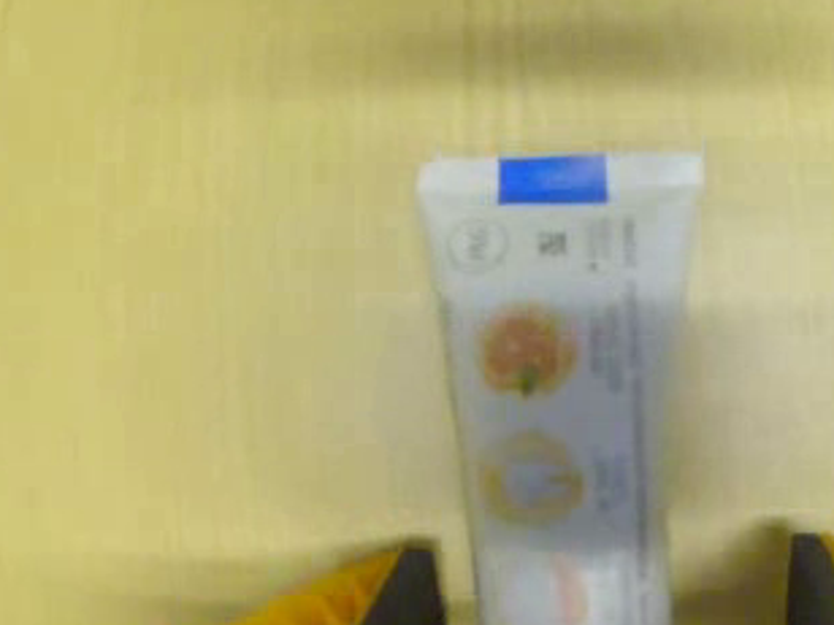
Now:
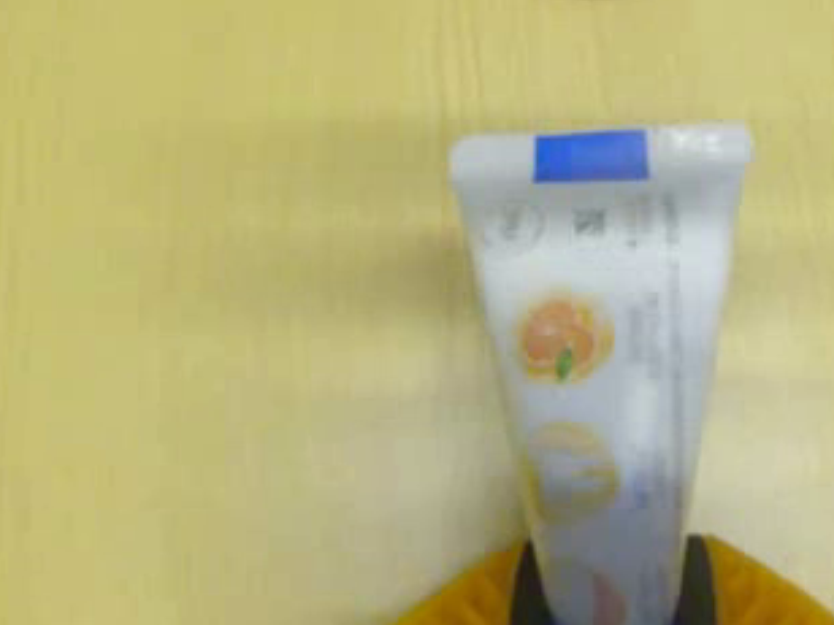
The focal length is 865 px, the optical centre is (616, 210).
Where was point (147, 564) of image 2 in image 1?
[119, 524]
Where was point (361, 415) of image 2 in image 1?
[364, 349]
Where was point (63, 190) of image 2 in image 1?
[21, 82]
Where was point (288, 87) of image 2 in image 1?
out of view
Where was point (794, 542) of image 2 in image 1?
out of view
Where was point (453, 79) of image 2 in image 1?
out of view
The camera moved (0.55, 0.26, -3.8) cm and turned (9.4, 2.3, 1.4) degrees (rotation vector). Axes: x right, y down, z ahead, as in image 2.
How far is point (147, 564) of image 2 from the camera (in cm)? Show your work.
Same point in image 1: (119, 524)
Lens distortion: too large to triangulate
Depth by eye ≈ 15.8 cm
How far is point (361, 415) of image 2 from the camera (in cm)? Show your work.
Same point in image 1: (364, 349)
Lens distortion: too large to triangulate
Depth by eye ≈ 17.9 cm
